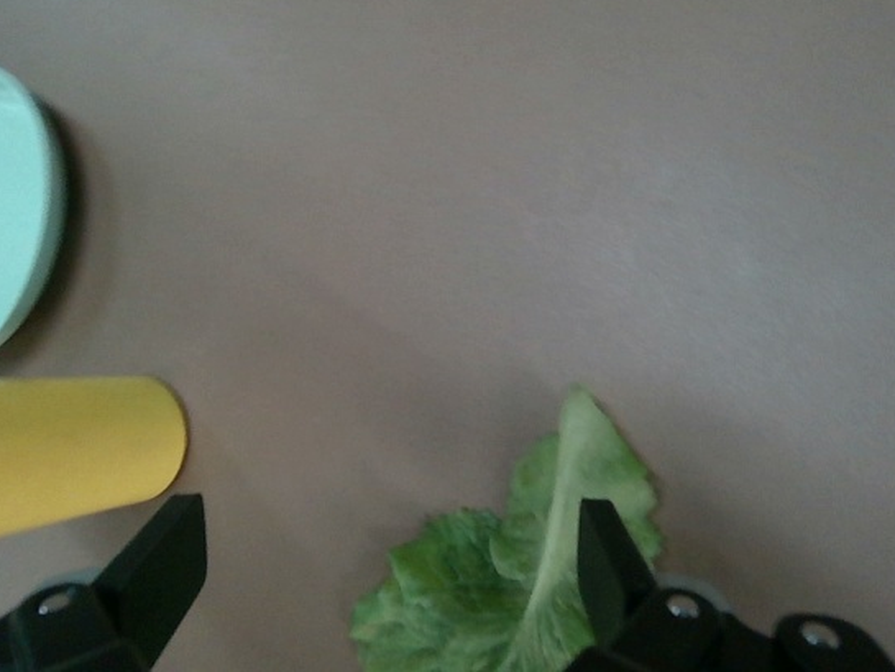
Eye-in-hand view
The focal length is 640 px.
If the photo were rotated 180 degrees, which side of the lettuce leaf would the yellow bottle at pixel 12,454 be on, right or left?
Right
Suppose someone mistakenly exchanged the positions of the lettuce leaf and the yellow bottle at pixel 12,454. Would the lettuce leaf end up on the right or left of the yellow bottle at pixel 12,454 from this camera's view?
Left
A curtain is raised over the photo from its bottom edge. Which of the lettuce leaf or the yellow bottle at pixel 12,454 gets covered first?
The lettuce leaf
